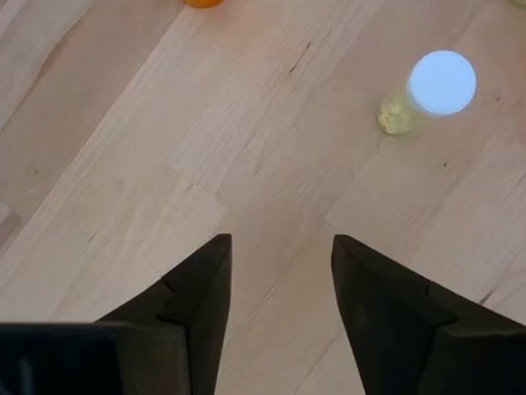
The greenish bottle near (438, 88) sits 4.0 in from the gripper's fingertips.
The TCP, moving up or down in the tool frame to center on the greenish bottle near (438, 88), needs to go 1.7 in up.
